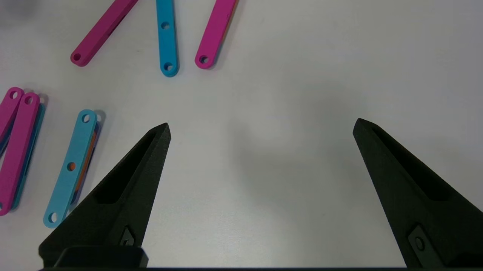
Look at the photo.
The distance between the lens and the blue strip at (64, 189) is 23.7 cm.
Judging from the image, the blue strip at (64, 189) is about 11.7 cm long.
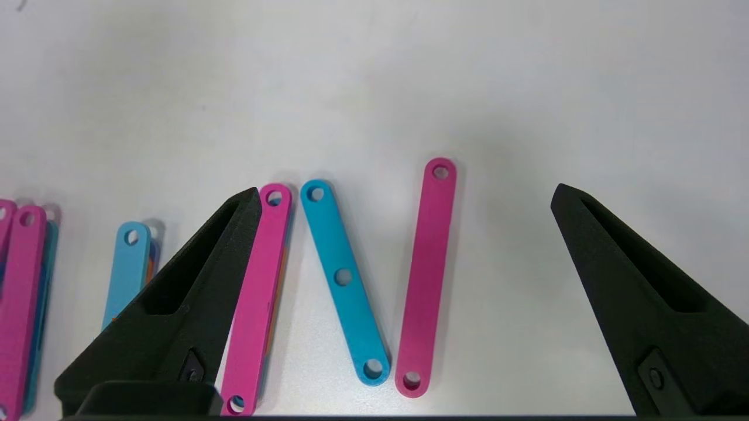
The distance between the lens and the blue strip at (323, 215) is 21.5 cm.
Judging from the image, the pink strip at (440, 174) is about 12.7 cm long.
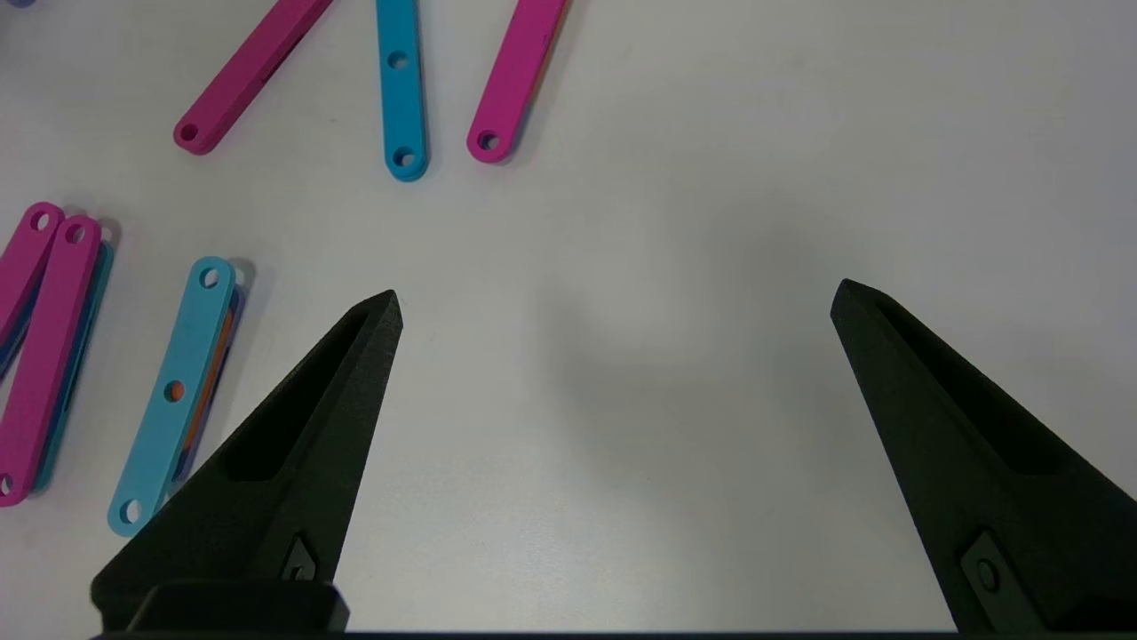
The distance between the lens and the pink strip at (530, 34) is 25.4 cm.
